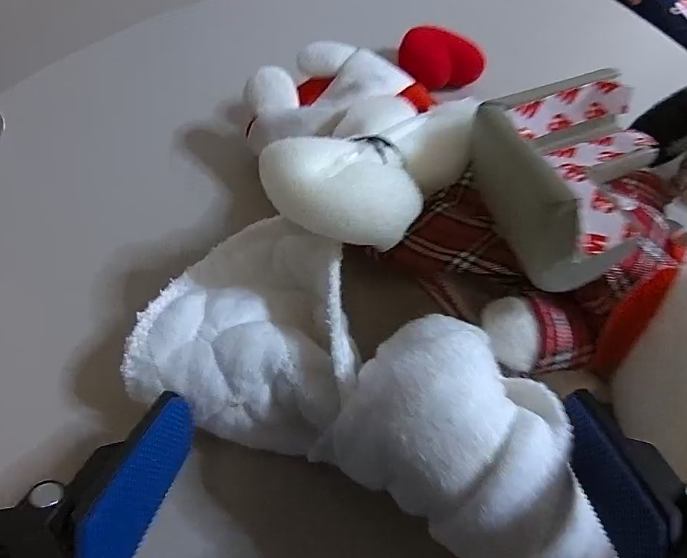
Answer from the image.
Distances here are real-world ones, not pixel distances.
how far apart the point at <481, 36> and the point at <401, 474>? 28.6 cm.
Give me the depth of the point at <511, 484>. 8.2 cm.
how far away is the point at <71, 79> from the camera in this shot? 21.7 cm.
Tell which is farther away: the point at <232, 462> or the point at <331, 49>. The point at <331, 49>.
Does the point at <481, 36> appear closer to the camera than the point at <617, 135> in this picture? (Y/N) N.
